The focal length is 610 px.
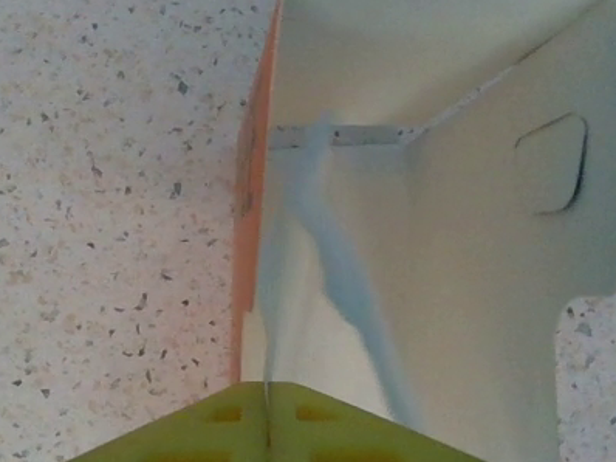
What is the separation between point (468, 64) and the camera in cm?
12.0

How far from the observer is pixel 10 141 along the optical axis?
0.571 ft

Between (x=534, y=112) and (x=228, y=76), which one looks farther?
(x=228, y=76)

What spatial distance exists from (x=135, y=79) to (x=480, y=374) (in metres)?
0.13

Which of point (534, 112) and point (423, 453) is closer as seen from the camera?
point (423, 453)

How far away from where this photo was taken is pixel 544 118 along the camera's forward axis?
0.11 meters

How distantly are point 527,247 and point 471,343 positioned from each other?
0.04m

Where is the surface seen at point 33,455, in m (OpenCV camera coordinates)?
(-0.078, 0.064, 0.171)

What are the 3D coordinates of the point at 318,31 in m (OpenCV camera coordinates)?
(0.002, -0.035, 0.103)

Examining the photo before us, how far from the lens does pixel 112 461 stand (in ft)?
0.22

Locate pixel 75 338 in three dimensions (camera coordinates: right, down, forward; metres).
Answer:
(-0.068, 0.031, 0.174)

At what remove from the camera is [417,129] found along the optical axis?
18.0 centimetres

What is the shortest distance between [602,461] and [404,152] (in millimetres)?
116

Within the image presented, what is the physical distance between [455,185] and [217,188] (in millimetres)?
71

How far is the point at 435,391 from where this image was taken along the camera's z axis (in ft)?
0.56

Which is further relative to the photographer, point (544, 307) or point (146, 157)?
point (146, 157)

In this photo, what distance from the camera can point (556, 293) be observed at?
4.38 inches

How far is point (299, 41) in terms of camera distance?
10.7 centimetres

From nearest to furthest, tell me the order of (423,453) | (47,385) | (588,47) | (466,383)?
1. (423,453)
2. (588,47)
3. (466,383)
4. (47,385)

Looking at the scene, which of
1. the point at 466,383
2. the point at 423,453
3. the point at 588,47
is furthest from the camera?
the point at 466,383

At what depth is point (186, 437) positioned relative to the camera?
7.3 centimetres

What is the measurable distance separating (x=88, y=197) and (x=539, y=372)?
5.08 inches
